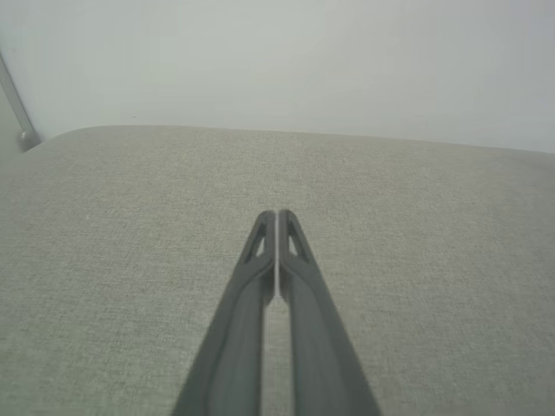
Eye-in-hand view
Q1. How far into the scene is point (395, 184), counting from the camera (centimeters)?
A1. It's about 32.1 centimeters away.

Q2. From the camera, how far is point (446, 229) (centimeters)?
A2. 26.3 centimeters.

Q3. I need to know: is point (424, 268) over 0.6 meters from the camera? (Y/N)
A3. N.

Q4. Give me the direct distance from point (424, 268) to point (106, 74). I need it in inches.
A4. Estimated: 28.7 inches.

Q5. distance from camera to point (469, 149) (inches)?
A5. It's 16.8 inches away.

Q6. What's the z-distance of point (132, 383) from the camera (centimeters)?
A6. It's roughly 16.5 centimeters from the lens.

